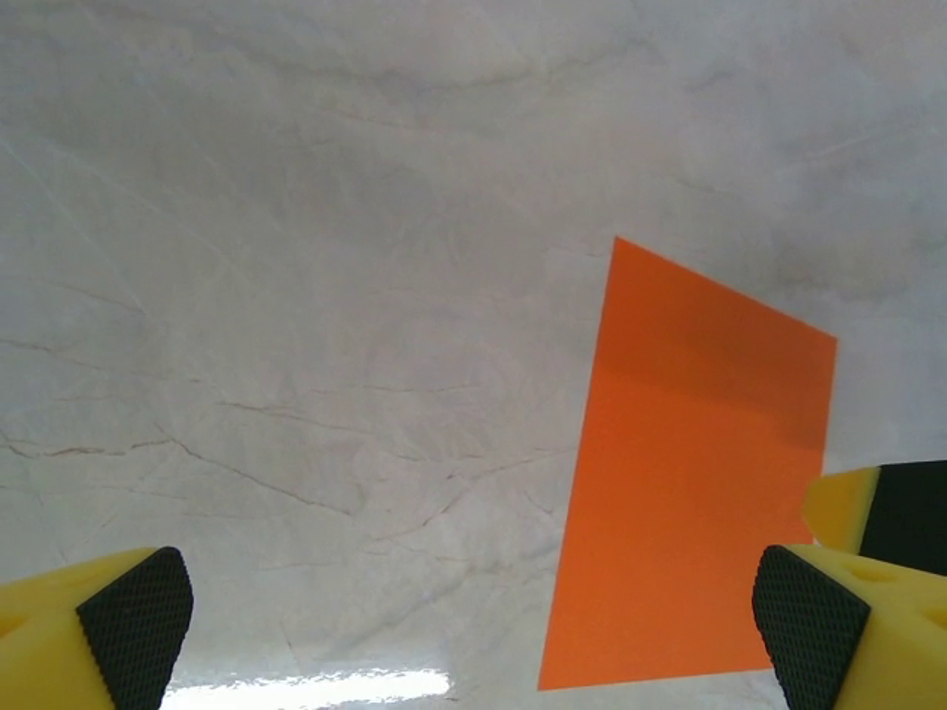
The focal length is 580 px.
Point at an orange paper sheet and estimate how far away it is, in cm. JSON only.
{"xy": [702, 447], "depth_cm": 28.1}
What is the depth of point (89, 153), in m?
0.153
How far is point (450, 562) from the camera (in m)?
0.209
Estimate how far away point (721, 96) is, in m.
0.289
